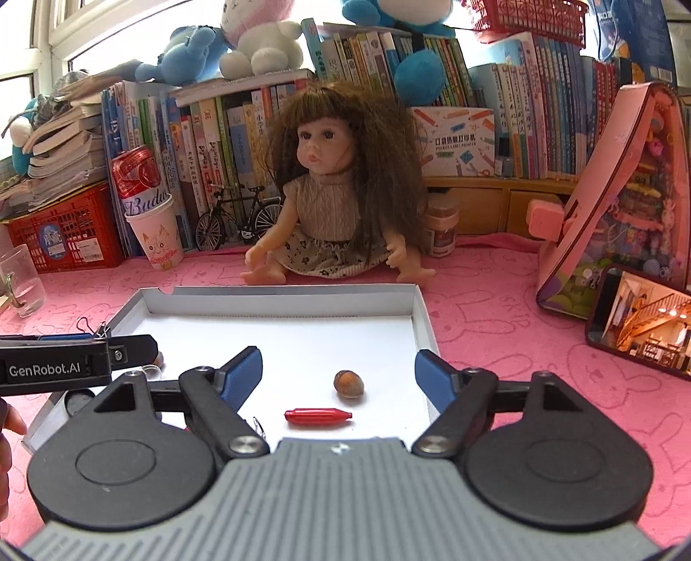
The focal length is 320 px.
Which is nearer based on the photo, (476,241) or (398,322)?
(398,322)

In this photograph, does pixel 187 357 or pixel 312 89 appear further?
pixel 312 89

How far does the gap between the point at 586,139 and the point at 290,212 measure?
491 millimetres

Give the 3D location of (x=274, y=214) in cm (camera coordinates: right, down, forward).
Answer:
(-9.8, -8.9, 45.9)

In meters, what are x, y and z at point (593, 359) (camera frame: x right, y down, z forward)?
(0.229, 0.076, 0.219)

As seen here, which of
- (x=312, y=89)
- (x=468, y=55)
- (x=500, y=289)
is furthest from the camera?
(x=468, y=55)

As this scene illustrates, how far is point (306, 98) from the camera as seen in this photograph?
294 mm

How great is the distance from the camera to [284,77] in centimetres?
37.5

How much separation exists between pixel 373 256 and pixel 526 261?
0.21 metres

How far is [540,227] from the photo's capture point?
0.29 metres

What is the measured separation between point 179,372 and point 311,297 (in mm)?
141

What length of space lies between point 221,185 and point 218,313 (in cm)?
23.3

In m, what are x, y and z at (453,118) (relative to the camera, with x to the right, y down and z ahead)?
(0.148, -0.208, 0.372)

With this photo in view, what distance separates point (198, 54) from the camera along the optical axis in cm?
37.9

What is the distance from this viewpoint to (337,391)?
0.22 metres

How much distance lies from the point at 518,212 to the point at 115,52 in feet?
3.00

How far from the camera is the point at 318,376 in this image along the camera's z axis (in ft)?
0.80

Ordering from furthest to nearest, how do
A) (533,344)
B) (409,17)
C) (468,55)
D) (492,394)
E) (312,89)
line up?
1. (468,55)
2. (409,17)
3. (312,89)
4. (533,344)
5. (492,394)

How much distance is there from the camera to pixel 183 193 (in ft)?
1.51

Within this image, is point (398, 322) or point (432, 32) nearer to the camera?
point (398, 322)

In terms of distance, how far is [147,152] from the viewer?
362mm

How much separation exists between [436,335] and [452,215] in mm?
171

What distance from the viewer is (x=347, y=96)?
281mm
